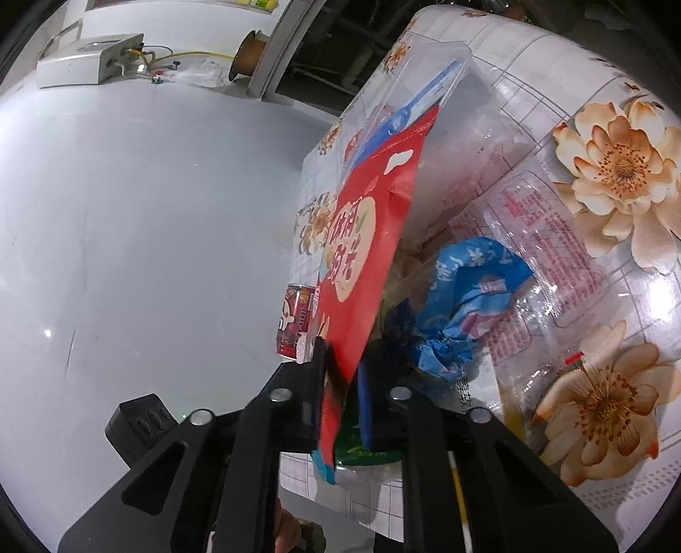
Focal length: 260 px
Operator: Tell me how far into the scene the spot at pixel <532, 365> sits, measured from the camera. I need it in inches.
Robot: 4.2 inches
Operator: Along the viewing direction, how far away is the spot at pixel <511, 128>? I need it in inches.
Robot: 5.5 inches
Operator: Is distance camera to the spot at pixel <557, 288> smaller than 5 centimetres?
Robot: no
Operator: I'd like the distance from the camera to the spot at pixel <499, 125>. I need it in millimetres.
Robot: 150 millimetres
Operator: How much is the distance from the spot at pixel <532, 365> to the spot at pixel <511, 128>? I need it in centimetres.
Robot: 16.6 centimetres
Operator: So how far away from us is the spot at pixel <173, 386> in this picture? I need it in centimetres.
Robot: 36.5 centimetres
